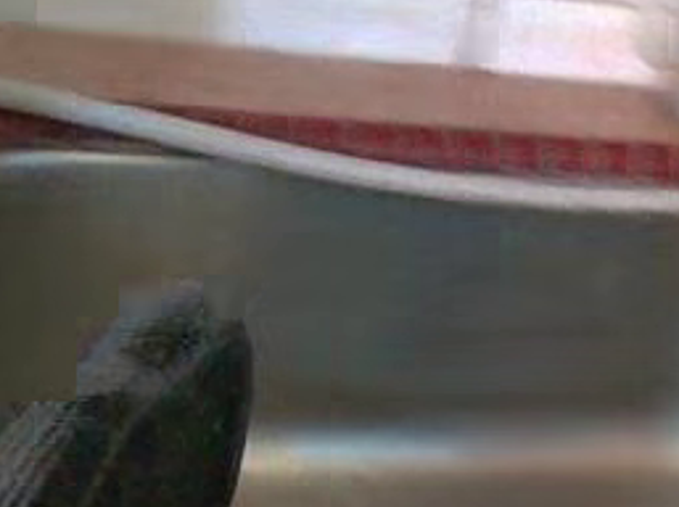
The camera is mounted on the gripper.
- Tell me the distance from the camera to the spot at pixel (281, 59).
- 448 millimeters
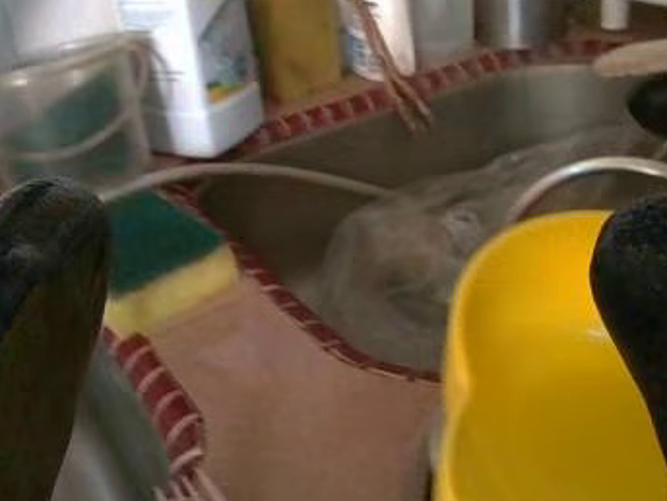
- Tell me the distance from the camera to the spot at pixel (177, 113).
- 531 millimeters
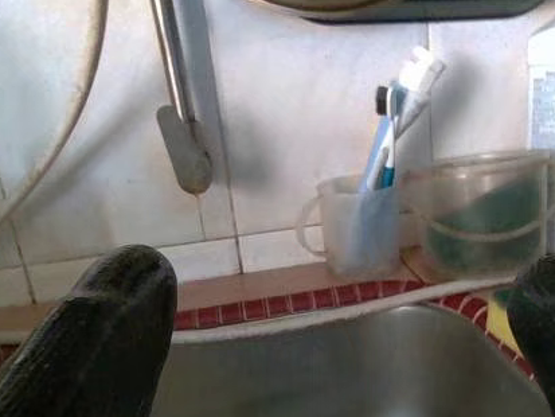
- Tell me the distance from the camera to the spot at pixel (208, 2).
- 448 millimeters
